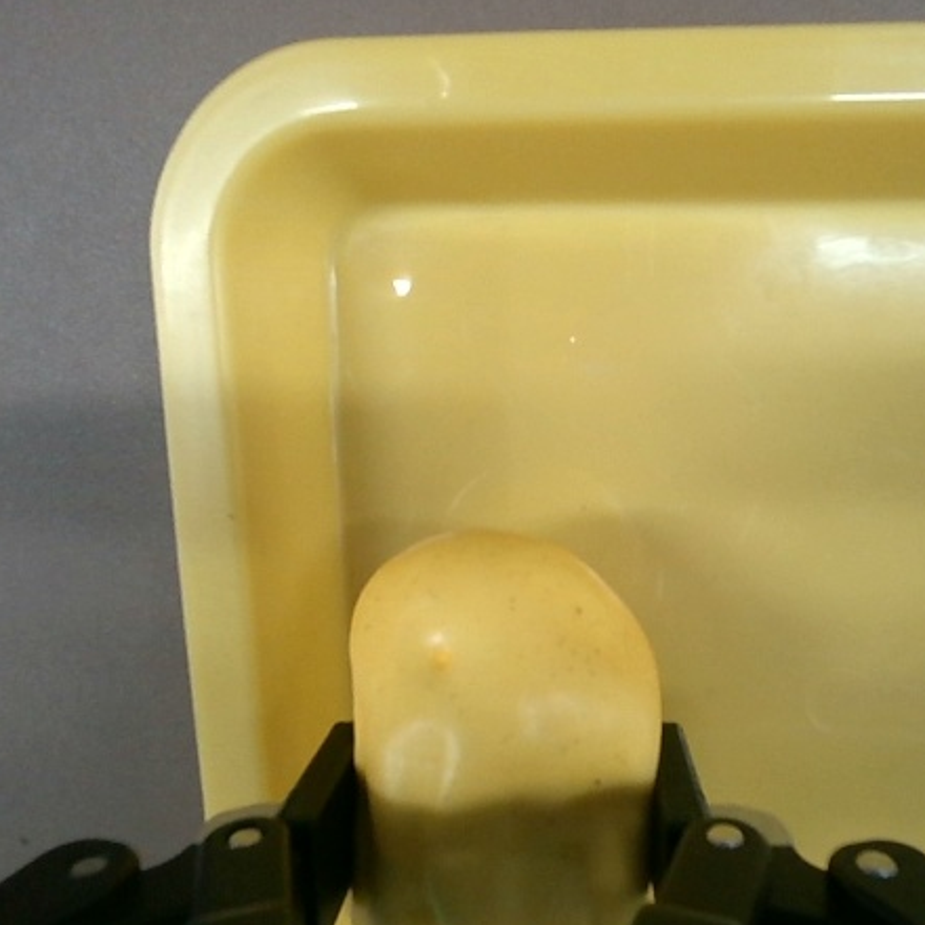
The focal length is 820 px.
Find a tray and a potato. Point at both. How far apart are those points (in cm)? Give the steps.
Tray: at (764, 295), depth ≈ 17.5 cm
Potato: at (501, 738), depth ≈ 12.1 cm
Difference in the image plane ≈ 9.5 cm
Depth difference = 17.5 - 12.1 = 5.4 cm
Total distance = √(difference in the image plane² + depth difference²) = √(9.5² + 5.4²) = 10.9 cm
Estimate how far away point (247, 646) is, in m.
0.177
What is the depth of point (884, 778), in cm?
19.1
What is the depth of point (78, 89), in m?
0.178
